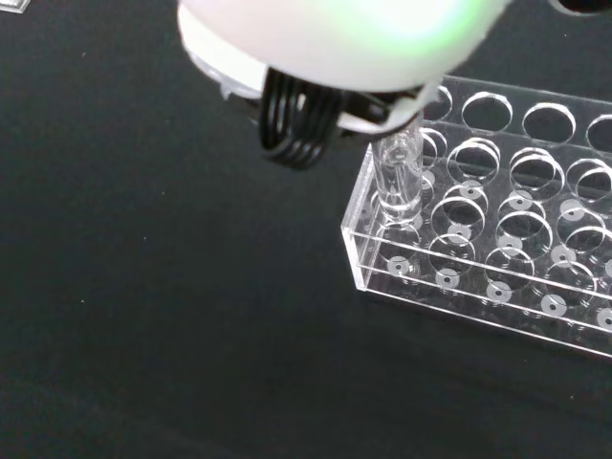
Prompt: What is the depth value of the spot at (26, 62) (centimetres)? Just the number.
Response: 38.9

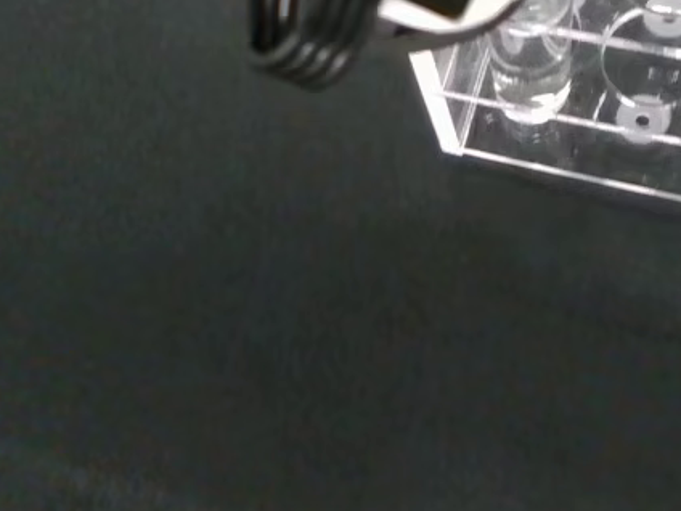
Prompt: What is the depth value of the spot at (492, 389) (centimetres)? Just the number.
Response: 20.9

